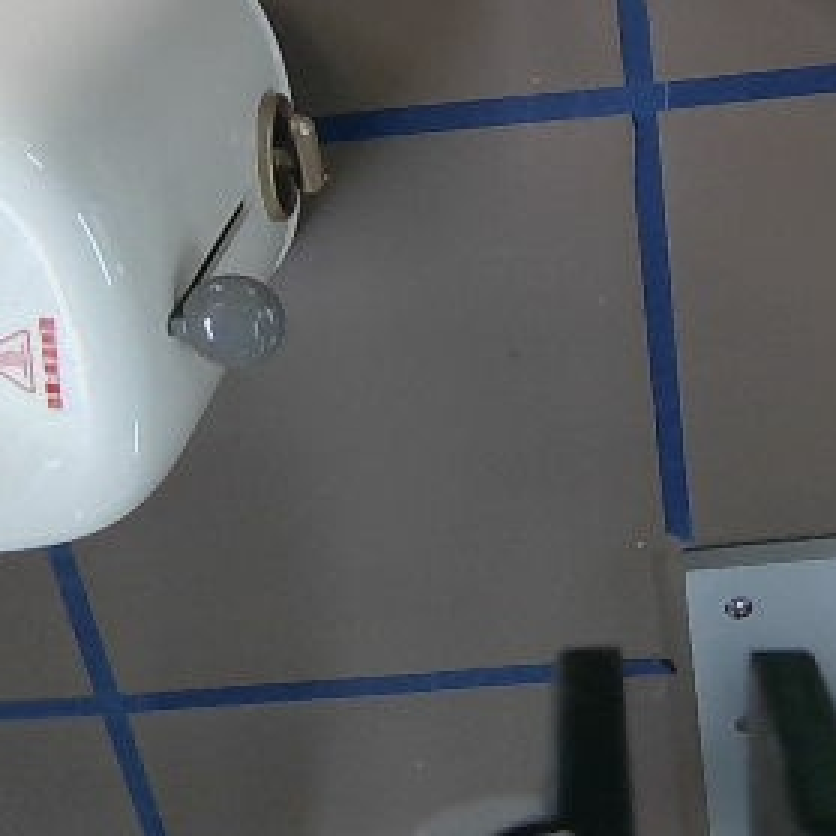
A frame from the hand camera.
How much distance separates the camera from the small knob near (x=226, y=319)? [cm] Somewhere near 33.1 cm.
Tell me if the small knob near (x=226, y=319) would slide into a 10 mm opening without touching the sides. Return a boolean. false
